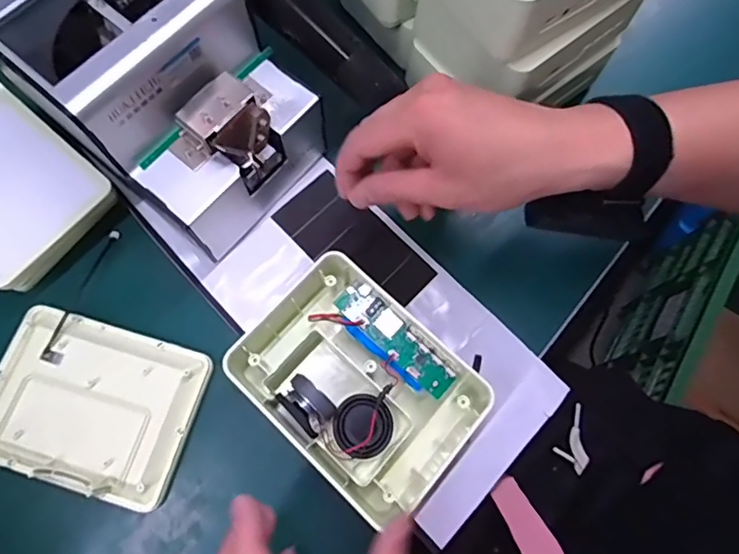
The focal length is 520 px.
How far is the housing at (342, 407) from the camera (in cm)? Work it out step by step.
Opposite edges: (279, 303), (445, 471)
Physical span ≈ 15.6 cm
Apparent span = sqrt((445 - 279)^2 + (471 - 303)^2) = 236 px
Depth = focal length * physical span / apparent span = 520 * 15.6 / 236 = 34.4 cm
